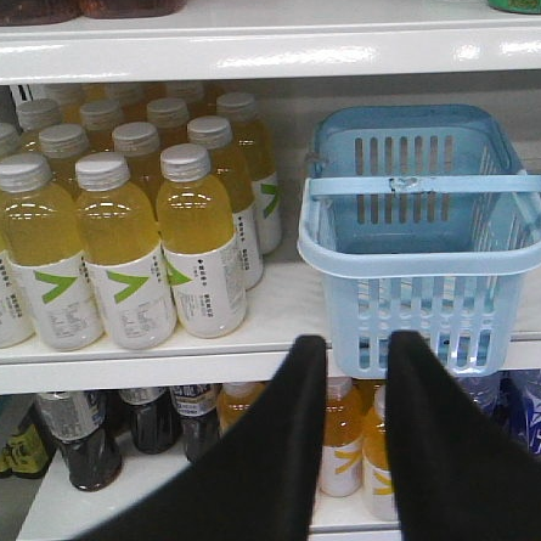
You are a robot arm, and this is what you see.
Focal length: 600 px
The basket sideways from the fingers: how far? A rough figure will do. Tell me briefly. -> About 6 cm to the right.
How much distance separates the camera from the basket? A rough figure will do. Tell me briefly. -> Around 43 cm.
